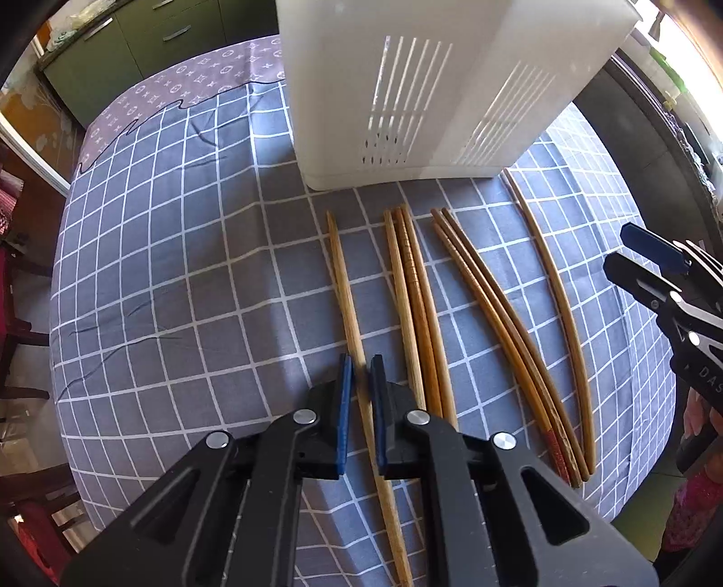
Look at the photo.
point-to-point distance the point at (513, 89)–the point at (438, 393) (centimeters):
15
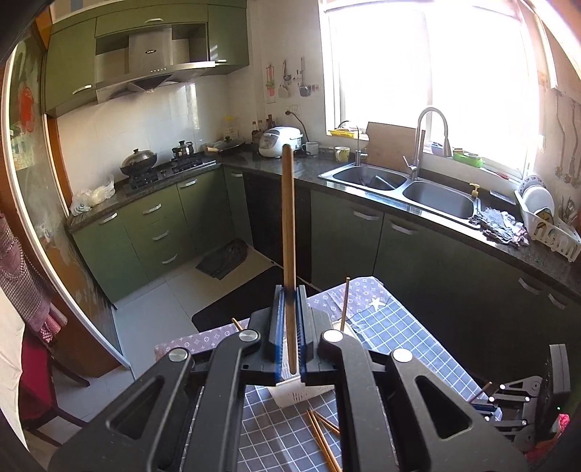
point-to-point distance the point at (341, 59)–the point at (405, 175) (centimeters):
100
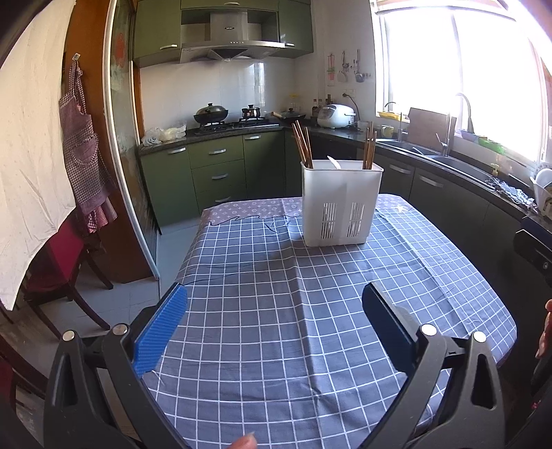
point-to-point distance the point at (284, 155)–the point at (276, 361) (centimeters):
193
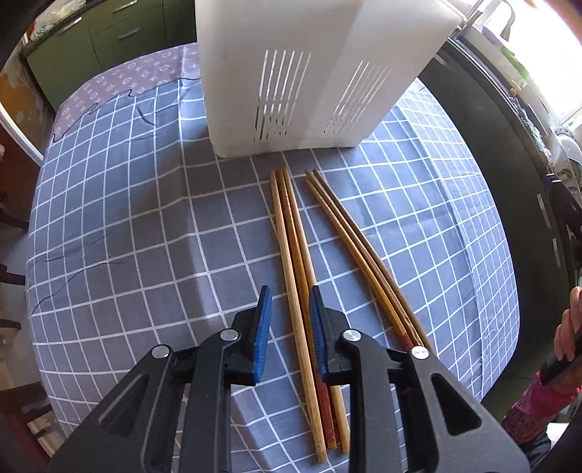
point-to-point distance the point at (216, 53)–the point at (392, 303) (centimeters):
19
